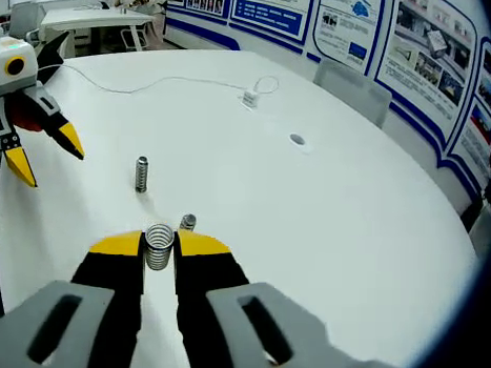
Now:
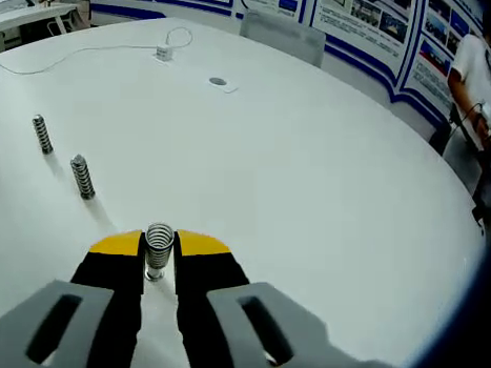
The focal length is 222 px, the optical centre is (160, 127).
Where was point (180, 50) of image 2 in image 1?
[264, 98]
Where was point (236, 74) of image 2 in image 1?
[313, 132]
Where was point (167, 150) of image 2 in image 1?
[254, 210]
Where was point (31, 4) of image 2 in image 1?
[105, 7]
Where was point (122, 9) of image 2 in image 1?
[195, 29]
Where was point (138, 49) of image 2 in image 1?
[223, 87]
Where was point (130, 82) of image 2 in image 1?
[220, 127]
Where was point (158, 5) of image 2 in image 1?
[231, 31]
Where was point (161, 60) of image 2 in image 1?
[246, 105]
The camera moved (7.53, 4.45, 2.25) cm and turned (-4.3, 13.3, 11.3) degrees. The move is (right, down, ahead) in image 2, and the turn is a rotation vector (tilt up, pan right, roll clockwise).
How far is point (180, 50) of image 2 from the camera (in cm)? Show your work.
Same point in image 1: (264, 98)
Lens distortion: too large to triangulate
Depth by eye ≈ 65.6 cm
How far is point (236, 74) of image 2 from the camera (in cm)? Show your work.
Same point in image 1: (313, 132)
Lens distortion: too large to triangulate
Depth by eye ≈ 54.0 cm
